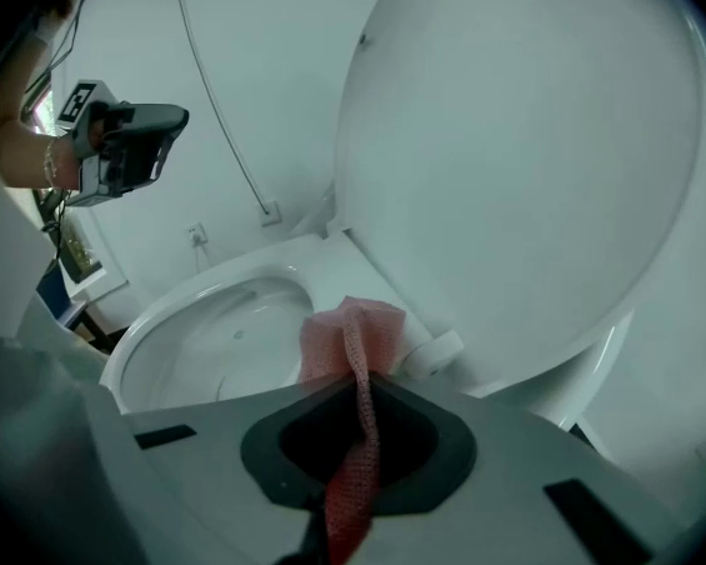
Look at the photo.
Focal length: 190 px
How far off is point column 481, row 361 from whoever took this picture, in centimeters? 8.7 cm
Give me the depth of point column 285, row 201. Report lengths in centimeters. 74.2 cm
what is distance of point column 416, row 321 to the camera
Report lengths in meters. 0.132 m
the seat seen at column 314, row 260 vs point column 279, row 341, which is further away point column 279, row 341
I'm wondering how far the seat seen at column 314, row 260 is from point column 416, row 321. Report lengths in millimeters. 173 mm
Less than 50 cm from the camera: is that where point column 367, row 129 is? yes
